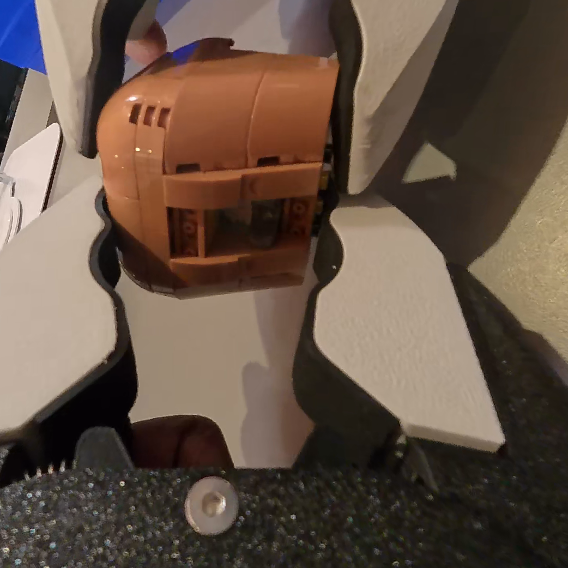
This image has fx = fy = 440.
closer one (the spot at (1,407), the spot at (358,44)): The spot at (1,407)
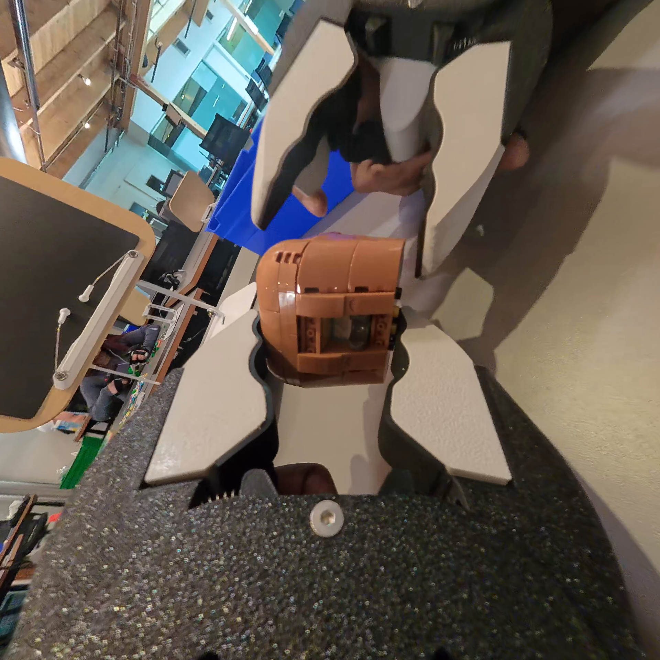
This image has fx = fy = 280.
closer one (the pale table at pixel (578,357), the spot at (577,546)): The spot at (577,546)
